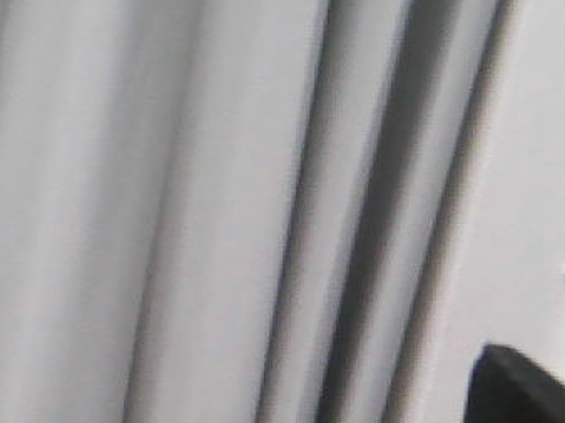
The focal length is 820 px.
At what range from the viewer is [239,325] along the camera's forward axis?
69.6cm

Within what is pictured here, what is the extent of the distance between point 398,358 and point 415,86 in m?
0.245

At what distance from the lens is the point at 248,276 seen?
692 mm

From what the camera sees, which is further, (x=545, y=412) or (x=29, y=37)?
(x=29, y=37)

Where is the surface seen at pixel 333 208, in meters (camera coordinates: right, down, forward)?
(0.043, -0.003, 0.701)

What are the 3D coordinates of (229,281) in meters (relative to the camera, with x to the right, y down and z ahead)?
(-0.045, 0.059, 0.694)

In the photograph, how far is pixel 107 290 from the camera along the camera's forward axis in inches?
26.61

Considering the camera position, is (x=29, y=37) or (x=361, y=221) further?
(x=361, y=221)

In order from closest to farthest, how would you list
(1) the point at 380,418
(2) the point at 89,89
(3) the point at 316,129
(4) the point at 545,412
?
(4) the point at 545,412, (2) the point at 89,89, (3) the point at 316,129, (1) the point at 380,418

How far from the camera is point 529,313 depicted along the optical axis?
2.416 ft

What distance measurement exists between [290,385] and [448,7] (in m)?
0.353

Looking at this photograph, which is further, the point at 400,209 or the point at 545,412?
the point at 400,209

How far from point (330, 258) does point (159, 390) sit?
0.186 meters

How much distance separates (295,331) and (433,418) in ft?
0.478

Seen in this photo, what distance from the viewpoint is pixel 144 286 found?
0.703 m

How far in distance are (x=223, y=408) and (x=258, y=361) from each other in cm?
5.1

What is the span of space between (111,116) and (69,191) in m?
0.070

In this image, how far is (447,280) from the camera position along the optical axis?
729 mm

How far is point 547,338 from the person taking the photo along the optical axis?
0.741 meters

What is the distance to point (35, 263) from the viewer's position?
674 millimetres

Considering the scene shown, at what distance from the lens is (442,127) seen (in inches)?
28.17

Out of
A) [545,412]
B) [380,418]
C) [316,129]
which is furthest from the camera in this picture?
[380,418]

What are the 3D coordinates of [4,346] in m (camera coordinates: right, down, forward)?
(-0.236, 0.115, 0.687)
